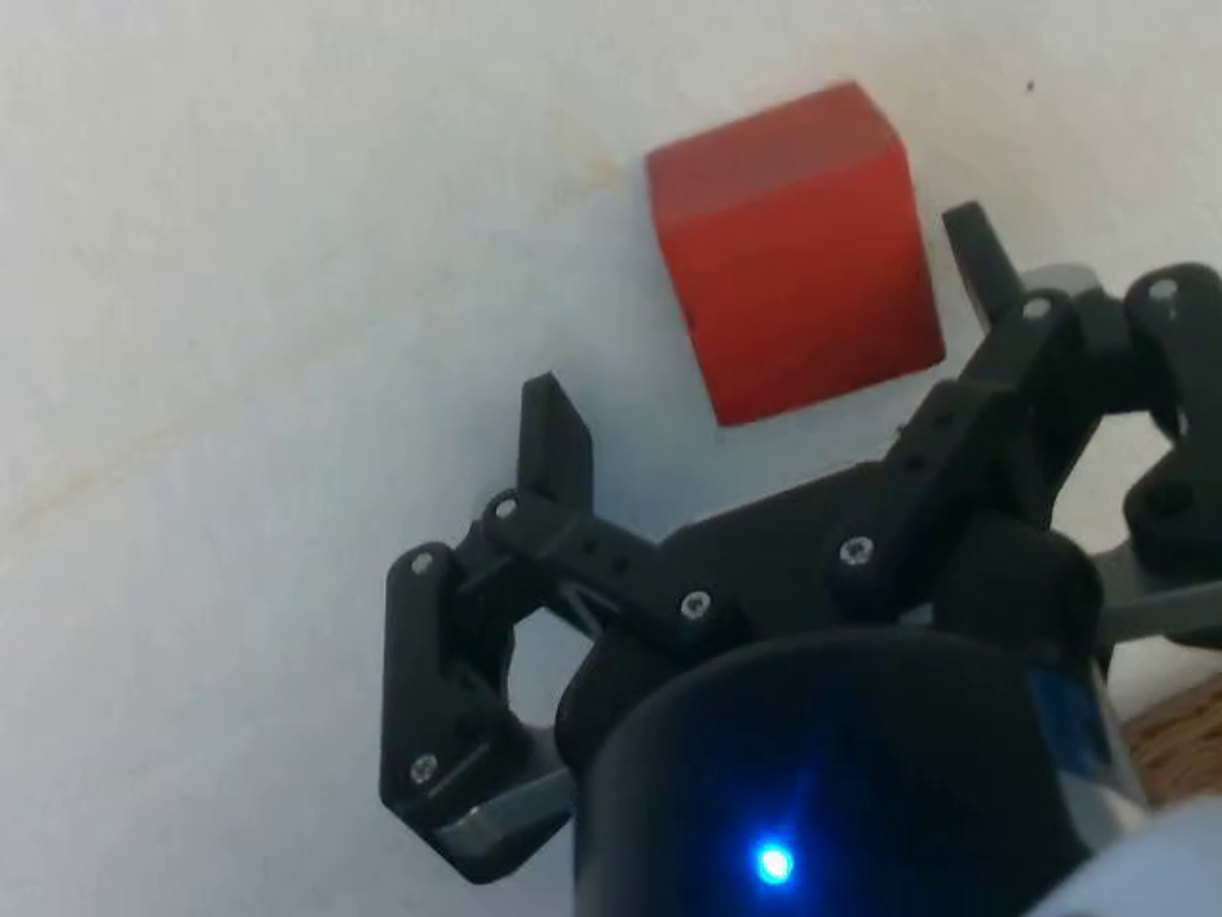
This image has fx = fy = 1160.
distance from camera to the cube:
22.4 cm
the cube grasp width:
4.8 cm
